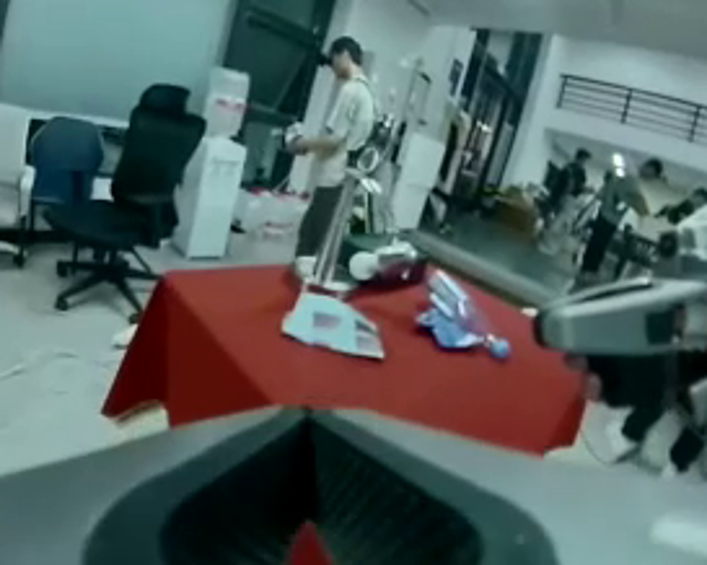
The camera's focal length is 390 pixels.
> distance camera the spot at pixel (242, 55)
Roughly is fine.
276 centimetres
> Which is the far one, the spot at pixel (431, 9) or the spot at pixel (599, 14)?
The spot at pixel (431, 9)
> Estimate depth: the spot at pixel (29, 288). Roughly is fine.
156 centimetres
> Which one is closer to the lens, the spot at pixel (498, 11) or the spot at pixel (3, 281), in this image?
The spot at pixel (3, 281)
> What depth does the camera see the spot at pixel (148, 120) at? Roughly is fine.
176 centimetres
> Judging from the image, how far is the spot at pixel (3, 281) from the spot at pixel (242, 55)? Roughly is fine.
243 centimetres
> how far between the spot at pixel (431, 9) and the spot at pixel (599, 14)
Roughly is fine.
175 centimetres
